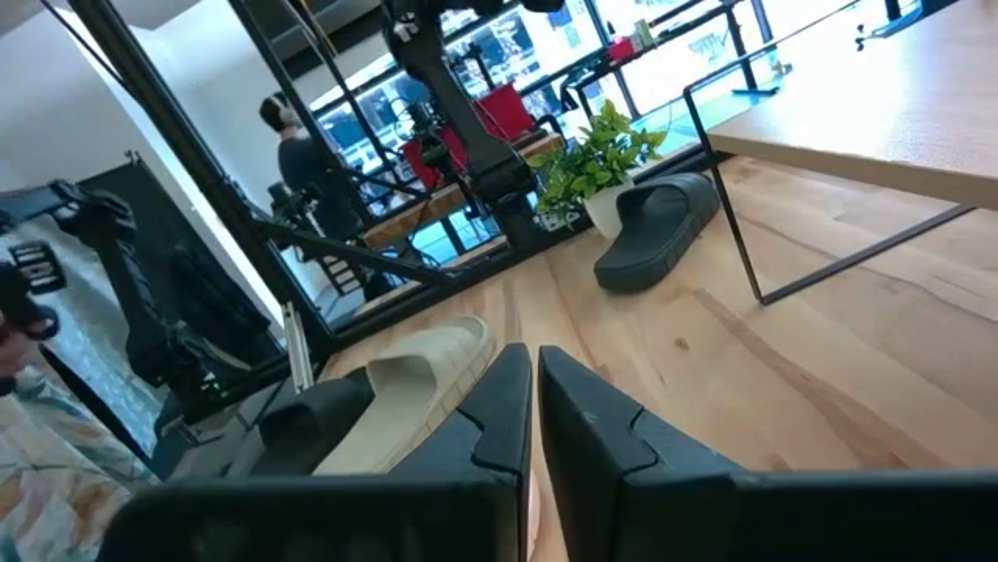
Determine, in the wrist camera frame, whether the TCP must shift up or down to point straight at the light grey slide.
down
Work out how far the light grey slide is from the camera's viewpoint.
47.6 cm
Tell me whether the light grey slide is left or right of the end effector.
left
